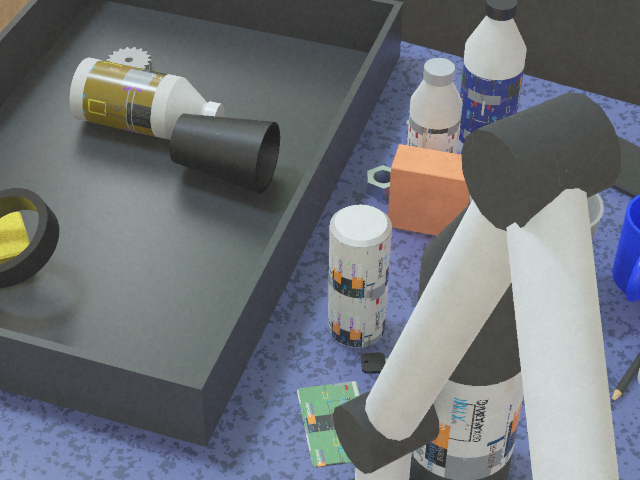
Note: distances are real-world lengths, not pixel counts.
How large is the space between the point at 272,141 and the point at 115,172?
168 mm

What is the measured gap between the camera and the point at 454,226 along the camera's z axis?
2.838 ft

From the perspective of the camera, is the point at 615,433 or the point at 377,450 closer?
the point at 377,450

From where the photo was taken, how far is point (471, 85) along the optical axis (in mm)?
1283

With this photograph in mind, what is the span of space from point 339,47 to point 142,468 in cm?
62.9

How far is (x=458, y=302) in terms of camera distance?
711mm

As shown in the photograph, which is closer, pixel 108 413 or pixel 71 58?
pixel 108 413

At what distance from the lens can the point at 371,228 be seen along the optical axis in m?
1.065

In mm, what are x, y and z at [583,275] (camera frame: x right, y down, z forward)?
(125, 17, 598)

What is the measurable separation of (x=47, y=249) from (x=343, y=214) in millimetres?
275

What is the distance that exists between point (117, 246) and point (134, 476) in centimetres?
27.5

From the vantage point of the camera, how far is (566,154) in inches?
23.45

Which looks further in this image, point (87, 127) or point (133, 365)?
point (87, 127)

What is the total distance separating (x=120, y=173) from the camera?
1316 millimetres

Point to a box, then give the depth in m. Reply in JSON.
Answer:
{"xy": [426, 189], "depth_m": 1.217}

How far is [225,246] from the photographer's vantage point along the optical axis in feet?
4.058

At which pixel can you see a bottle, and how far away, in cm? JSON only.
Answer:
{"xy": [134, 98], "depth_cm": 131.6}

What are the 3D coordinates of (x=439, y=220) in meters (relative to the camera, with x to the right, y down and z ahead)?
(0.118, -0.019, 1.240)

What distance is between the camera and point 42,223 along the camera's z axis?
1.138m
